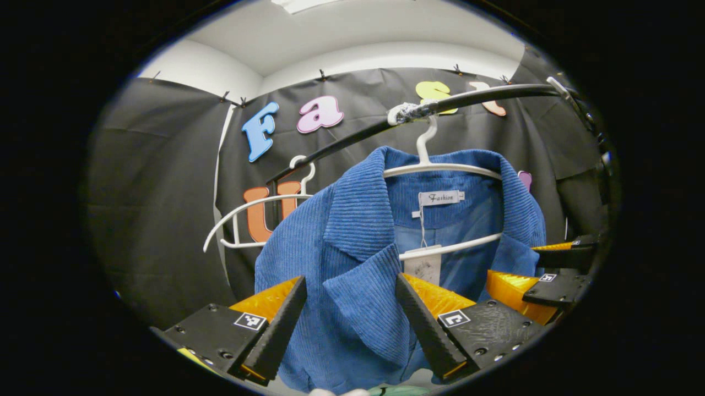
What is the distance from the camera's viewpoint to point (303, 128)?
2.260ft

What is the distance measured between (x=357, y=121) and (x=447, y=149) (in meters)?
0.380

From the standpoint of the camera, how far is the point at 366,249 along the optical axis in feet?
0.447

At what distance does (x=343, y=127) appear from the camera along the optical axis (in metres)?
0.658

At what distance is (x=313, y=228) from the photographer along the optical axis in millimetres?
150

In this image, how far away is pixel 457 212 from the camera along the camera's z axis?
156 mm

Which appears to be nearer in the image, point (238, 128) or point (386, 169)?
point (386, 169)

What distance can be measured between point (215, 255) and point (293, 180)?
1.846ft

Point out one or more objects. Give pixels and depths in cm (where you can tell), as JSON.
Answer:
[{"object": "white plastic hanger", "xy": [440, 168]}, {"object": "blue corduroy jacket", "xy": [358, 258], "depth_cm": 14.0}, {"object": "black rail", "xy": [485, 96]}, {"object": "paper swing tag", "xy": [423, 263], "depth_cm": 15.1}]

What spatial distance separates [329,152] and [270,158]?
0.559 meters

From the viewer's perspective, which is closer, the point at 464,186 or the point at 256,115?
the point at 464,186

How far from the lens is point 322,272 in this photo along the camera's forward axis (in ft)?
0.470

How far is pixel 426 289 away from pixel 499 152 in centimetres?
74.3

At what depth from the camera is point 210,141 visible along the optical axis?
0.645m

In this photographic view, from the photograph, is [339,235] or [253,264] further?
[253,264]

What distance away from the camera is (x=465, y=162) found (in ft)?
0.511

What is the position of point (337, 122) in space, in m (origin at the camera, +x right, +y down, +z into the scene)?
(-0.061, -0.370, 0.664)

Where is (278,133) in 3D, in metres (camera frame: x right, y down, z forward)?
(-0.342, -0.356, 0.705)
